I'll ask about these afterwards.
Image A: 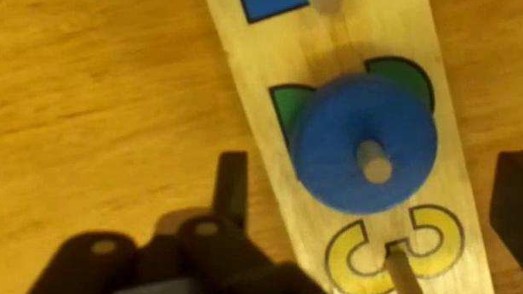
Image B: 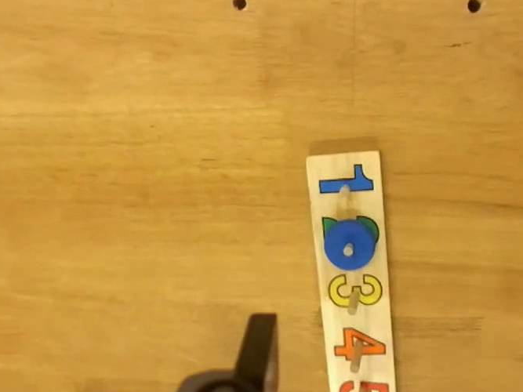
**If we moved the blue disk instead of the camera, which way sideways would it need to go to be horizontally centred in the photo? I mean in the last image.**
left

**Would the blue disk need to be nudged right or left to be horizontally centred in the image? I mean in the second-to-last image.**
left

